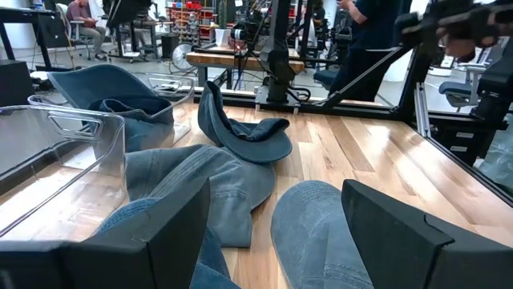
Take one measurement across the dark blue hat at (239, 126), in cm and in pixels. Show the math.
Real size ≈ 19.0 cm
Endpoints: (199, 106), (289, 152)
Size in pixels = √((289 − 199)² + (152 − 106)²) = 101 px
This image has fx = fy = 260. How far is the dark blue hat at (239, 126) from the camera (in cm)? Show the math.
Depth = focal length × real size ÷ size in pixels = 260 × 19.0 ÷ 101 = 48.9 cm
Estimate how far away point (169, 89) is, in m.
0.828
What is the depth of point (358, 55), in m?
2.320
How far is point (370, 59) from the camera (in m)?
2.301
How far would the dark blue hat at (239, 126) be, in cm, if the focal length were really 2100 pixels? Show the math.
Depth = focal length × real size ÷ size in pixels = 2100 × 19.0 ÷ 101 = 395.0 cm
